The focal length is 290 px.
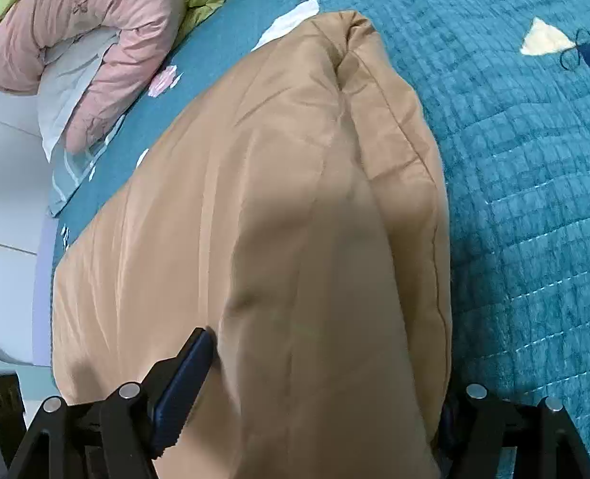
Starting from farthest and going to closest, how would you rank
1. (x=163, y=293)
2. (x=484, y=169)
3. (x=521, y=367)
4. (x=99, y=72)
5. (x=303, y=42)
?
(x=99, y=72) > (x=163, y=293) > (x=303, y=42) > (x=484, y=169) > (x=521, y=367)

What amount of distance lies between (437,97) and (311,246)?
101mm

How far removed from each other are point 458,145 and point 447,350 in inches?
3.27

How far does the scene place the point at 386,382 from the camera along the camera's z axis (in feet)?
0.232

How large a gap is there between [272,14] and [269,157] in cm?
26.3

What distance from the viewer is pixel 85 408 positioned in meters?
0.063

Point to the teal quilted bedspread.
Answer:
(563, 233)

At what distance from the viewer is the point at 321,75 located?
0.355 ft

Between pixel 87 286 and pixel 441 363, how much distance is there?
0.934 feet

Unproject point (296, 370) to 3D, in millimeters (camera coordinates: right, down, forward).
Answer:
(0, 37, 77)

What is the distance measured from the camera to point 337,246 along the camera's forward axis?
83 millimetres

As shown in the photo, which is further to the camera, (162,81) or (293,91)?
(162,81)

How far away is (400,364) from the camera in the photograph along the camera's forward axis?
2.86 inches

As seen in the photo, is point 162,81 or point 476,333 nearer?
point 476,333

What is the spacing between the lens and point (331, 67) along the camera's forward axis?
113mm

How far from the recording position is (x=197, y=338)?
101mm

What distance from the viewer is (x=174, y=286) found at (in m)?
0.141

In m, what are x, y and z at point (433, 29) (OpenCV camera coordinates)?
(0.080, -0.125, 0.126)
